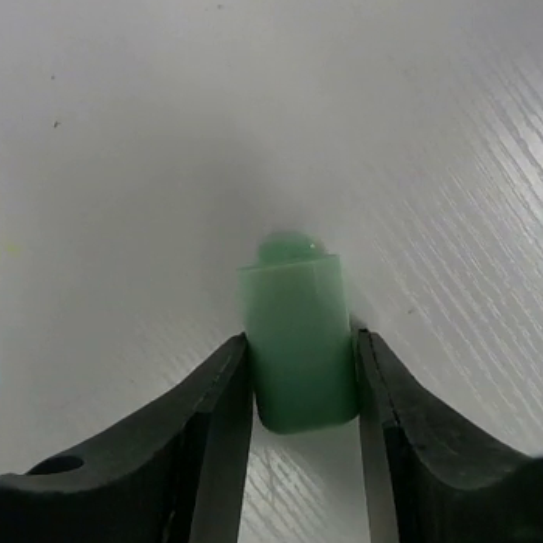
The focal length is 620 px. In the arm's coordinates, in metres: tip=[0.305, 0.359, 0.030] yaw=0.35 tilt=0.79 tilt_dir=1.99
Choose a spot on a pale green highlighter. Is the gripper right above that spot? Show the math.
Pale green highlighter: pixel (295, 311)
Where the gripper would land: (305, 347)
Error right in the picture ≈ 0.000 m
Error up in the picture ≈ 0.011 m
Picture right, in the arm's axes = (cos(yaw), sin(yaw)) = (cos(0.35), sin(0.35)) = (0.939, 0.343)
Picture up, in the arm's axes = (-sin(yaw), cos(yaw)) = (-0.343, 0.939)
Move = error right × picture right + error up × picture up = 0.000 × (0.939, 0.343) + 0.011 × (-0.343, 0.939) = (-0.004, 0.010) m
Goal = tip + move = (0.305, 0.359) + (-0.004, 0.010) = (0.301, 0.369) m
Distance to move = √((-0.004)² + 0.010²) = 0.011 m
Lined up (within 0.02 m)? 0.011 < 0.02, so yes
